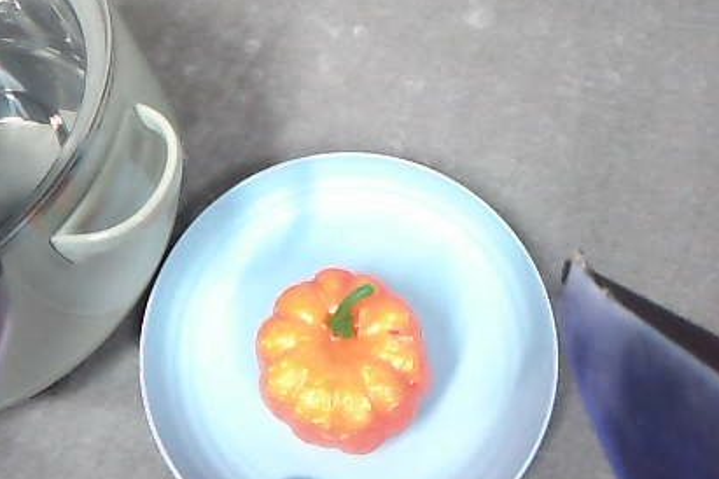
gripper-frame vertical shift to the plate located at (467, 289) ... Down by 5.9 inches
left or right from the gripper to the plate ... Right
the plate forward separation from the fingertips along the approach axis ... 9.1 inches
